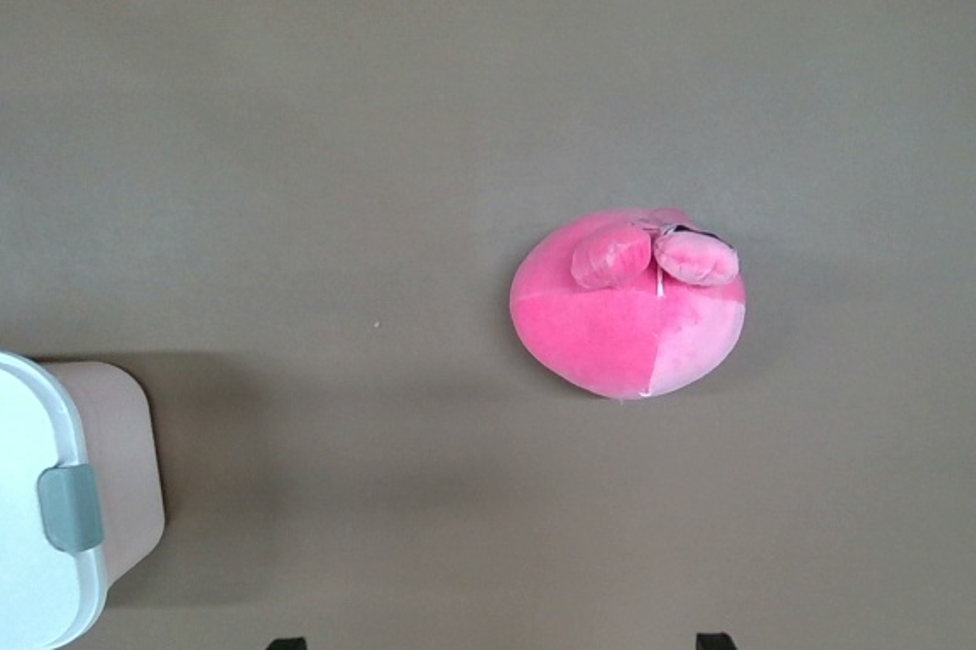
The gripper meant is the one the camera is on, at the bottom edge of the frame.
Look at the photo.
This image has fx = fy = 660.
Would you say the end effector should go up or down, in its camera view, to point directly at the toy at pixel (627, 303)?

up

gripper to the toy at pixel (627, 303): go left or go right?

right

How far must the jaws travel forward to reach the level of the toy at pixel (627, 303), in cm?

around 29.9 cm

